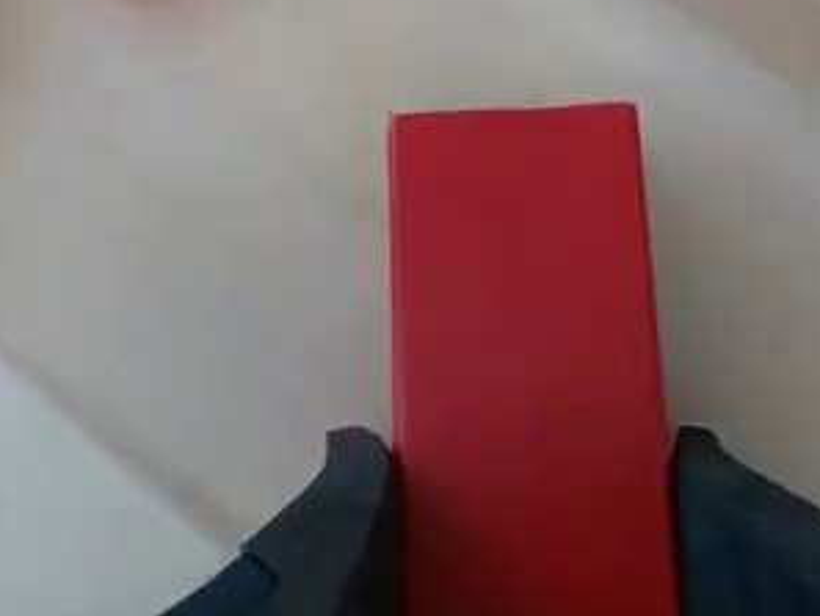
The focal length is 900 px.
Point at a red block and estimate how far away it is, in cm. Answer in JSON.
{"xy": [531, 429], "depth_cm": 9.5}
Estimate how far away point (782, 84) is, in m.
0.116
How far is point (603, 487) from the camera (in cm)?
9.3
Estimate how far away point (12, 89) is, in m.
0.114
